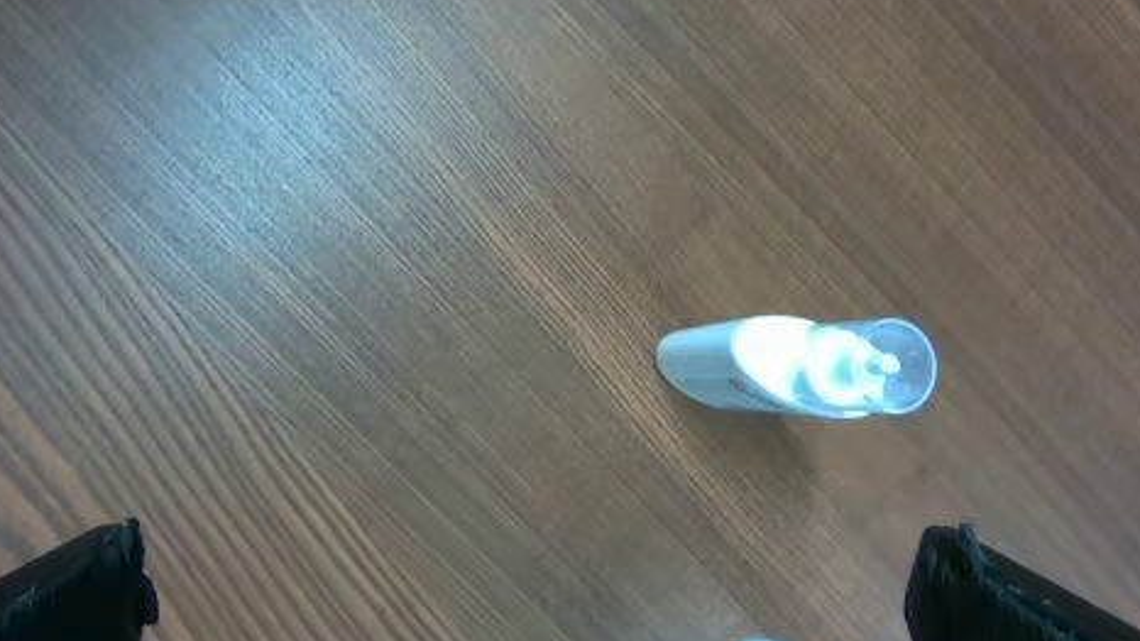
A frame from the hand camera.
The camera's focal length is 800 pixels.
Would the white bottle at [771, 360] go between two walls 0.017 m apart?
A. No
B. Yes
A
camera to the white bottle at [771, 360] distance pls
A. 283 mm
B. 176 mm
A
